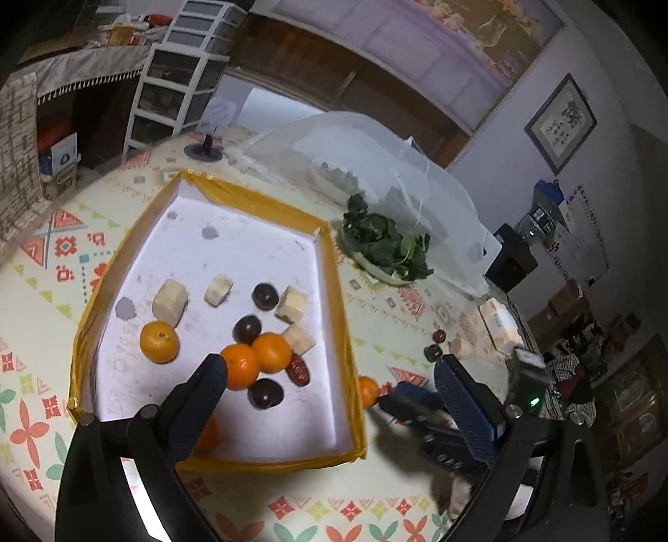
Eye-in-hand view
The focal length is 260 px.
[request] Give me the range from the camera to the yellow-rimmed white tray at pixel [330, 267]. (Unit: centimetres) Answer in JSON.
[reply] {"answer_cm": 32.6}
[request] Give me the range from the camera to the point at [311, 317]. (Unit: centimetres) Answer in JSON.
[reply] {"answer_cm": 29.2}
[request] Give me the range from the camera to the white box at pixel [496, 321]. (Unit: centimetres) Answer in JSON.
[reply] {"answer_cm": 55.3}
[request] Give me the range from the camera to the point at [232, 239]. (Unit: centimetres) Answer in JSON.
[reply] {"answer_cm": 30.4}
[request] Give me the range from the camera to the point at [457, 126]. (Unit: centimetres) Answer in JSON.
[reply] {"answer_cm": 118.6}
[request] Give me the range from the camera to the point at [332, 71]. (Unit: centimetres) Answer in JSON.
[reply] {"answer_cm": 110.0}
